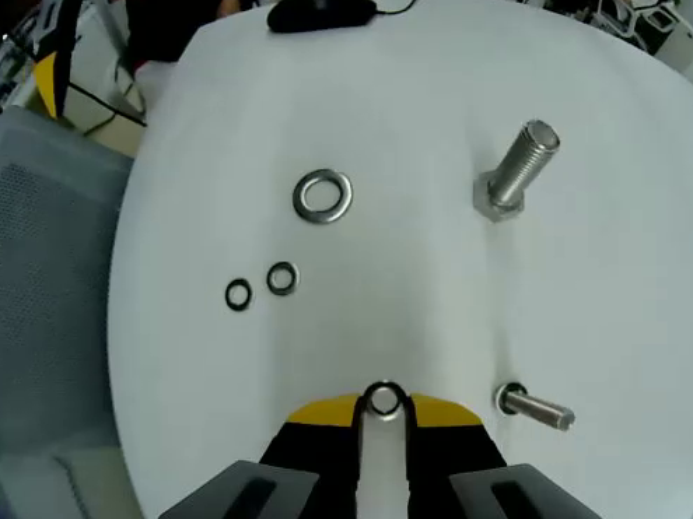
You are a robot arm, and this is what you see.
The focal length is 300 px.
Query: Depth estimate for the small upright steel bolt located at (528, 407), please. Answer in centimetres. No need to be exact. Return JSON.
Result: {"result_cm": 10}
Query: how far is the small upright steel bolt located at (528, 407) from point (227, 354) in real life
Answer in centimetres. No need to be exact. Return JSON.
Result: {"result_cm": 16}
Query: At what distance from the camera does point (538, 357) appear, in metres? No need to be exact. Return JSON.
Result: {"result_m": 0.13}
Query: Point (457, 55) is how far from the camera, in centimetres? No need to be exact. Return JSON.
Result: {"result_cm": 20}
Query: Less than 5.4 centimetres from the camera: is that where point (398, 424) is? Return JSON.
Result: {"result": false}
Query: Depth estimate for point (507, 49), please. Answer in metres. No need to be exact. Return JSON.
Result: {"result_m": 0.20}
